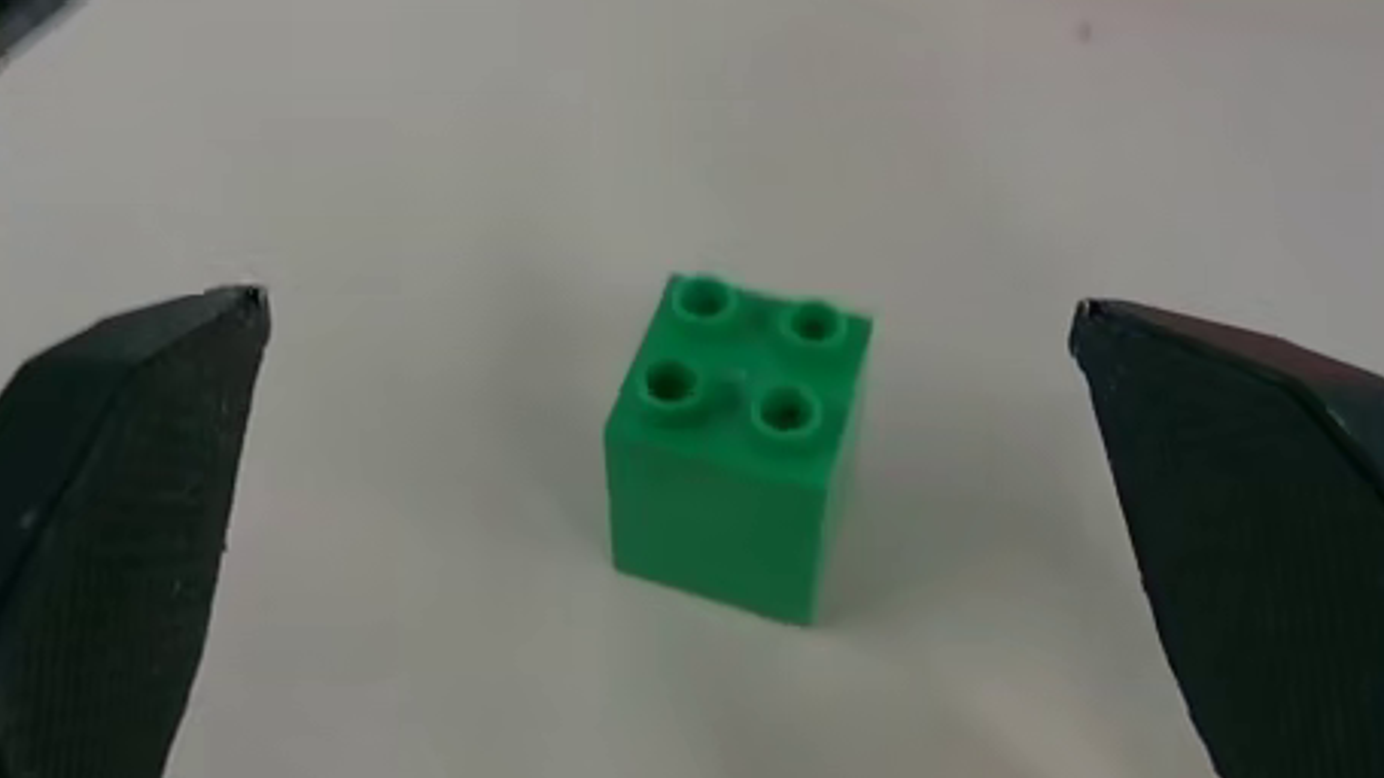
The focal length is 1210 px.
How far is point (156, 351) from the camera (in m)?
0.079
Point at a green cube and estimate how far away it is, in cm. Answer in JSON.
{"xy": [737, 442], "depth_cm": 14.9}
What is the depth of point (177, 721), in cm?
8.1
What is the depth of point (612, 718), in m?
0.156
